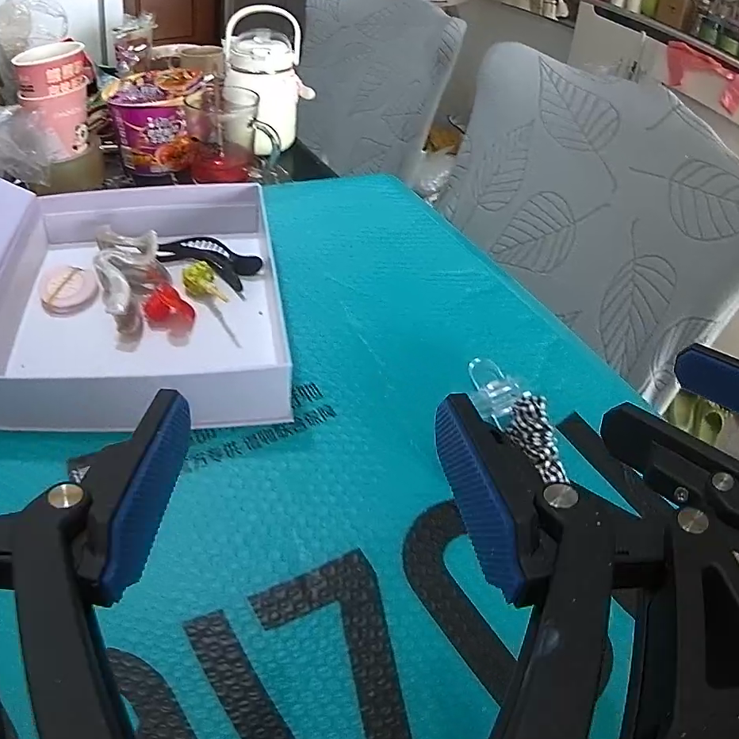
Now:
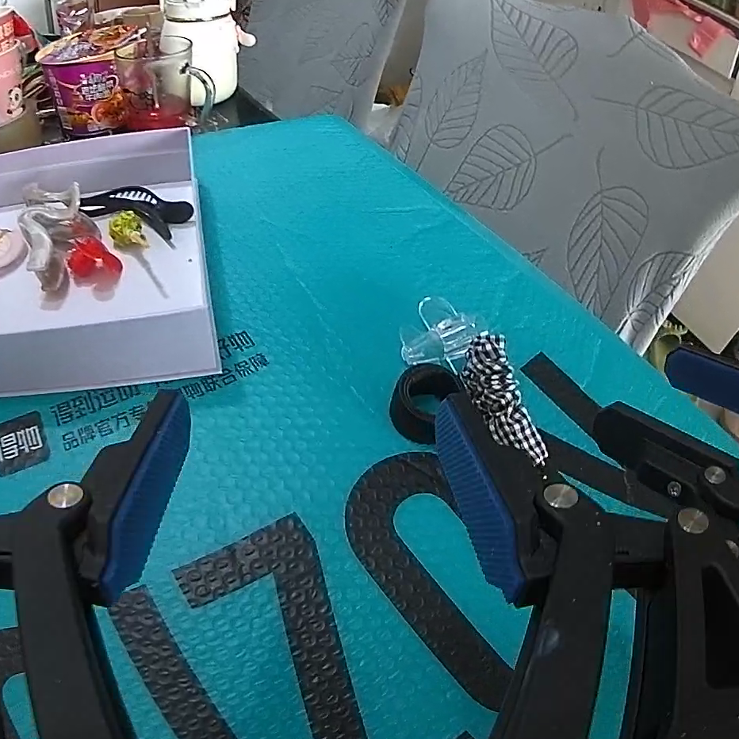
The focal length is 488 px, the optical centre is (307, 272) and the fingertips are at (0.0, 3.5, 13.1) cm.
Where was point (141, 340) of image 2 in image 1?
[216, 386]
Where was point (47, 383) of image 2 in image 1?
[123, 421]
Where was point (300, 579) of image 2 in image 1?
[362, 605]
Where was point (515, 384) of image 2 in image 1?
[553, 441]
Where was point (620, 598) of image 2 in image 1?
[625, 619]
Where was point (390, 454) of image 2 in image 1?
[442, 500]
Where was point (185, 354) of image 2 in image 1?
[259, 402]
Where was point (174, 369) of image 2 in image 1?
[248, 415]
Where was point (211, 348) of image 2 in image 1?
[284, 398]
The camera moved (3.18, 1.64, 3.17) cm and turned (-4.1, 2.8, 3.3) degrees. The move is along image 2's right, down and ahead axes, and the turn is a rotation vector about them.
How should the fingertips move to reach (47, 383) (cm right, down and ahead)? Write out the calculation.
In image 1: (123, 421)
Lens distortion: too large to triangulate
Depth ≈ 26.2 cm
Right of the camera ≈ -15.8 cm
Down from the camera ≈ 6.8 cm
From the fingertips = (right, down, depth) - fingertips = (-15.8, 6.8, 26.2) - (0.0, 3.5, 13.1) = (-15.8, 3.3, 13.1) cm
Would the fingertips close on that exact spot? no
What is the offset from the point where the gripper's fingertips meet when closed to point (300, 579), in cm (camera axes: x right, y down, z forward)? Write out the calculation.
In image 1: (362, 605)
Lens distortion: too large to triangulate
Depth ≈ 20.0 cm
Right of the camera ≈ -0.4 cm
Down from the camera ≈ 14.7 cm
From the fingertips = (right, down, depth) - fingertips = (-0.4, 14.7, 20.0) - (0.0, 3.5, 13.1) = (-0.4, 11.2, 6.9) cm
Would the fingertips close on that exact spot? no
